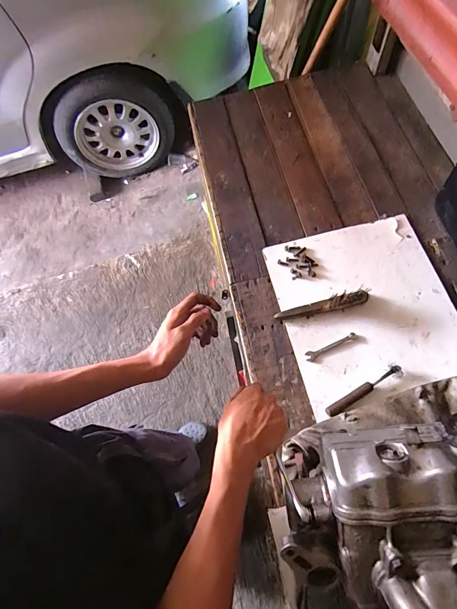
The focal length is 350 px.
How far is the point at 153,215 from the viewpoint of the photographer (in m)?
1.840

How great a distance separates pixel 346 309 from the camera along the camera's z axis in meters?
0.753

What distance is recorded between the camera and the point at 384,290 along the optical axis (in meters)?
0.772

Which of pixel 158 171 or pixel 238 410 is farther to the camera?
pixel 158 171

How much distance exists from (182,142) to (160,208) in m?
0.357

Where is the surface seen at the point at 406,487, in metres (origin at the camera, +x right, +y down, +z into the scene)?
(0.191, 0.196, 0.371)

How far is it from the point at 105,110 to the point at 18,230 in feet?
2.513

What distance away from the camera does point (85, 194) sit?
194.7 cm

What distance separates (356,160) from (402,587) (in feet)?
3.015

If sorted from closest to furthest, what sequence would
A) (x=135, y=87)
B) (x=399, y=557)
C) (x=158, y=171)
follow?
(x=399, y=557) → (x=135, y=87) → (x=158, y=171)

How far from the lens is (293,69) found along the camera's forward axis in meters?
1.158

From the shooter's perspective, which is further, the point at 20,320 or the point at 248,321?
the point at 20,320

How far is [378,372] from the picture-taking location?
0.700 meters

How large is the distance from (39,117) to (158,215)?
2.148 feet

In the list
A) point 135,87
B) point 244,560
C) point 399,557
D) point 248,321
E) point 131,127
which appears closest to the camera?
point 399,557

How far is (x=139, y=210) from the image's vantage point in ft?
6.064

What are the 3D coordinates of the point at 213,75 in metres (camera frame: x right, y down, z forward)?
(-0.069, -1.067, 1.621)

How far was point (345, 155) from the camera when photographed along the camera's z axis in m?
0.953

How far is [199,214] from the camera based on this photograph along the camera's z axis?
173.2 cm

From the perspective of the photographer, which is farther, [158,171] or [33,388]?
[158,171]

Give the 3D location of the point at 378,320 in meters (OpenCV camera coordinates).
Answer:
(0.323, 0.034, 0.748)

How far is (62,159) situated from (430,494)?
1.957m

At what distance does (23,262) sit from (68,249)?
24.3cm
